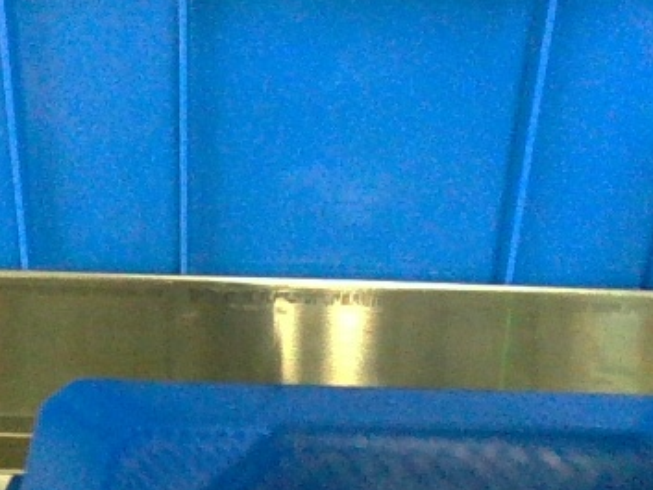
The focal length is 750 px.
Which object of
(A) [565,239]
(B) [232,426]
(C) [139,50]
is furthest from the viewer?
(A) [565,239]

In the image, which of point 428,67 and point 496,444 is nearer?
point 496,444

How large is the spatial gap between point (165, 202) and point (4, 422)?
11.4cm

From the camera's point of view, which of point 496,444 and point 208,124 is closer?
point 496,444

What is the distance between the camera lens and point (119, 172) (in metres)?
0.294

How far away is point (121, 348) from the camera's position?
0.951ft

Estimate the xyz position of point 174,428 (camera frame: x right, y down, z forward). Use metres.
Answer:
(-0.015, 0.019, 0.073)

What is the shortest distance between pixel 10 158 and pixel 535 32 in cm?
20.5

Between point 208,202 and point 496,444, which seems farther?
point 208,202

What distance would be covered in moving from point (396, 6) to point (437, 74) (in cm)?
3.0

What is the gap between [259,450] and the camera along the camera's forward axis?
0.235 feet

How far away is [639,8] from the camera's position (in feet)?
0.982

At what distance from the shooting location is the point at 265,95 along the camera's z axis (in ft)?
0.953

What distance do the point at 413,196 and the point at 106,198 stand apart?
123mm

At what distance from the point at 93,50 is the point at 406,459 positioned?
0.244 meters

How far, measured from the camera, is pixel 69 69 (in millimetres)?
281

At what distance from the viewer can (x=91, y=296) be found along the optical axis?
0.283 metres

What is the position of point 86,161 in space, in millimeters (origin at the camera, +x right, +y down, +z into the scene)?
(-95, -33, 291)

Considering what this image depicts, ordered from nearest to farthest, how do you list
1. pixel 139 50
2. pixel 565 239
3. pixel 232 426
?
pixel 232 426 < pixel 139 50 < pixel 565 239

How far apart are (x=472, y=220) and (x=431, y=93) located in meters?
0.055

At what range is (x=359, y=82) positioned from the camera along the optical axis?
29.3 cm

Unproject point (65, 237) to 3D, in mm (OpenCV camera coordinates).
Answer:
(-107, -3, 299)

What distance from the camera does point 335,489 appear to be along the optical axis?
0.070 m
